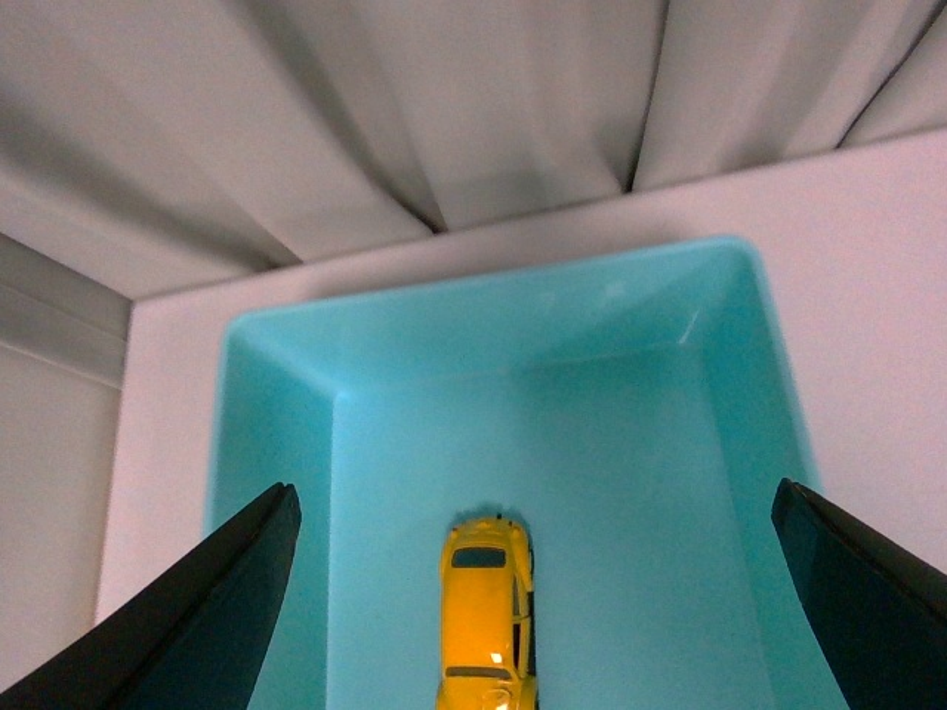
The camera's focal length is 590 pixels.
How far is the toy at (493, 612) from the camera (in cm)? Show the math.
Physical size ~ 4.7 cm
Edges: (440, 612), (533, 612)
Size in the image = 533 - 440 = 93 px
Distance from the camera = focal length * physical size / size in the image = 590 * 4.7 / 93 = 29.8 cm
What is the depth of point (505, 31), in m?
0.23
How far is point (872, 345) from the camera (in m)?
0.32
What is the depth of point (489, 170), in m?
0.33
